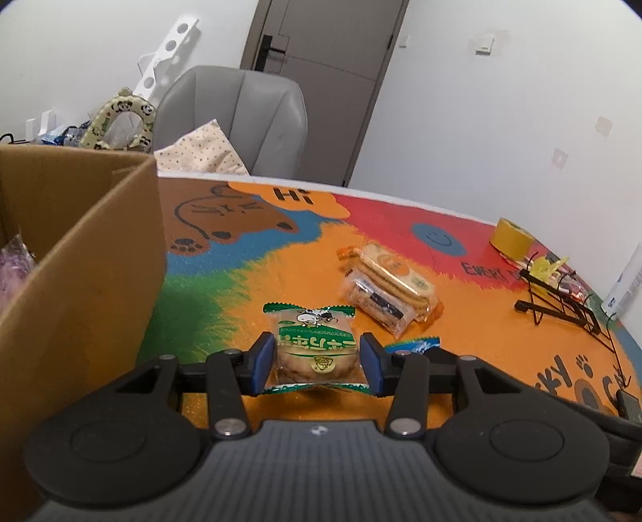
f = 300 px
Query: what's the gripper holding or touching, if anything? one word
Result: snack
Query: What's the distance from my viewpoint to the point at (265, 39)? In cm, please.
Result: It's 129.7 centimeters away.
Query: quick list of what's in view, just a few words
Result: gripper, cardboard box, wrapped snacks, yellow tape roll, colorful table, grey chair, door
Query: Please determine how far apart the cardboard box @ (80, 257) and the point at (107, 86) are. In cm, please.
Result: Close to 184.5 centimeters.
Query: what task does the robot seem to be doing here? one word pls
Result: packing
